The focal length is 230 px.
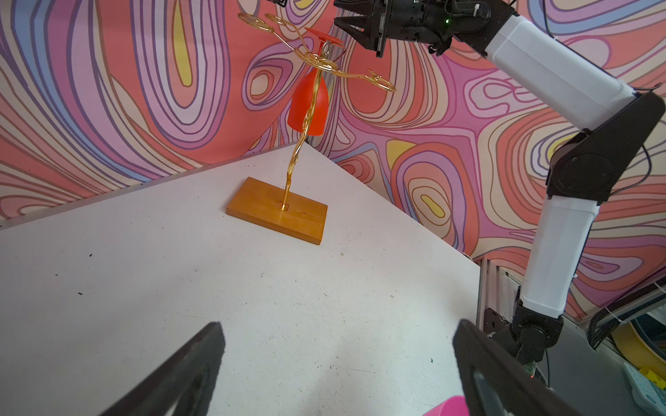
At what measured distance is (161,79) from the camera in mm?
442

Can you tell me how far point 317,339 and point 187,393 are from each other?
0.339m

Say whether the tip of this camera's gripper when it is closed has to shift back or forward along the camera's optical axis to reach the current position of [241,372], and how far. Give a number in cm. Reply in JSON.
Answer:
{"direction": "forward", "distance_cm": 22.3}

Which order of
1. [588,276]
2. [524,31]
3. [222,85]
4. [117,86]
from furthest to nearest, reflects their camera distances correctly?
[588,276] → [222,85] → [117,86] → [524,31]

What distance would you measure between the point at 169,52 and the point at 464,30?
0.512 metres

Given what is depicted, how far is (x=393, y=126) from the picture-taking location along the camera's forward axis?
0.744 m

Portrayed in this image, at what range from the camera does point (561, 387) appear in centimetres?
47.6

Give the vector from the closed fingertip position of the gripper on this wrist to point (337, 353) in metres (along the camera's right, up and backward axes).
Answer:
(0.005, -0.175, -0.283)

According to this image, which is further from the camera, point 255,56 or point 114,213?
point 255,56

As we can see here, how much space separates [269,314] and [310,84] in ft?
1.305

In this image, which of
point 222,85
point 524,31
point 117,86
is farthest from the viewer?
point 222,85

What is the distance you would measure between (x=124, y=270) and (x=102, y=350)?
109 mm

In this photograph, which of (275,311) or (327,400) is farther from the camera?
(275,311)

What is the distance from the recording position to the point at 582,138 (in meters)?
0.317

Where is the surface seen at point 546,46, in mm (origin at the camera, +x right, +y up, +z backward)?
(287, 201, -317)

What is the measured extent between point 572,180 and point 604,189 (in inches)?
1.32

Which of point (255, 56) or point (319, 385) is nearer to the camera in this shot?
point (319, 385)

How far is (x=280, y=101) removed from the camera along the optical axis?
2.368 feet

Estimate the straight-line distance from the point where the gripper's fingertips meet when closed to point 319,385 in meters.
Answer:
0.311

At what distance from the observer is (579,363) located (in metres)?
0.541

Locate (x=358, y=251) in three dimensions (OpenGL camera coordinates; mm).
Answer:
(56, -105, -558)

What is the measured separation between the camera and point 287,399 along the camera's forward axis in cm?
31.2

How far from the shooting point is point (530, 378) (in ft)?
0.216

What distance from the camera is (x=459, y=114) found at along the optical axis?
637mm

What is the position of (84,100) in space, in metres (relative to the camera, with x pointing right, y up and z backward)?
(-0.403, 0.156, -0.374)

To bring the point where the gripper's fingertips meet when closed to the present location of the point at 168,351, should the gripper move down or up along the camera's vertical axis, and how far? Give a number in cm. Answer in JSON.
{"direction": "down", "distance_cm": 13.0}

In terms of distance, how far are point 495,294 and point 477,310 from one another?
4.36 inches
